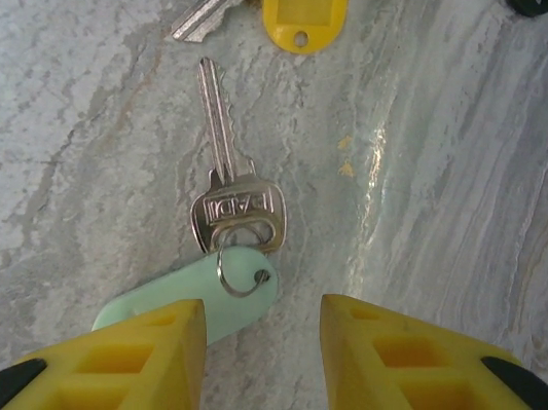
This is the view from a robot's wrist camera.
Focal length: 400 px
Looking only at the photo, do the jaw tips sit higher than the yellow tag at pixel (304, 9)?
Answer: No.
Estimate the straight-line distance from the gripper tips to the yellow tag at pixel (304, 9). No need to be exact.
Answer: Looks like 3 inches.
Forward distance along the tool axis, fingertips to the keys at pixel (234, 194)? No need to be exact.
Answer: Close to 1 inch.
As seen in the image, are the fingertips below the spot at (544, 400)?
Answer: No.
